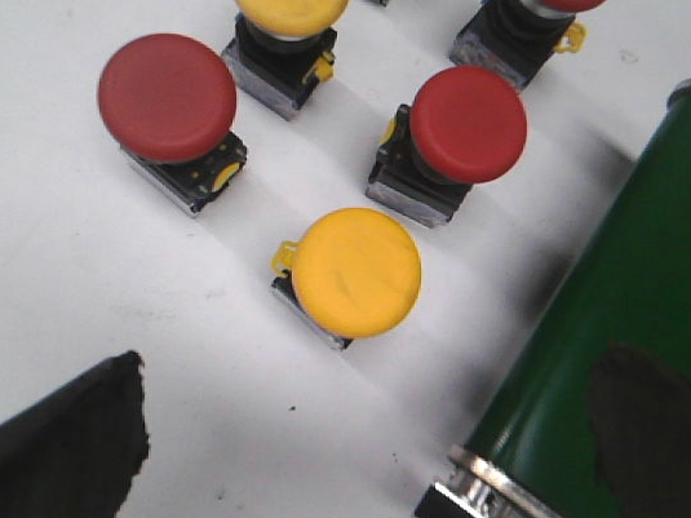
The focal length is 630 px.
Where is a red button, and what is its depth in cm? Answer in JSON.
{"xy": [167, 89], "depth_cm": 18.2}
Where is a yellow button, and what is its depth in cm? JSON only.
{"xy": [357, 268], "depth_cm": 18.5}
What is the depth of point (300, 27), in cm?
19.5
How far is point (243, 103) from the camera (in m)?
0.26
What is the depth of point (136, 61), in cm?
18.3
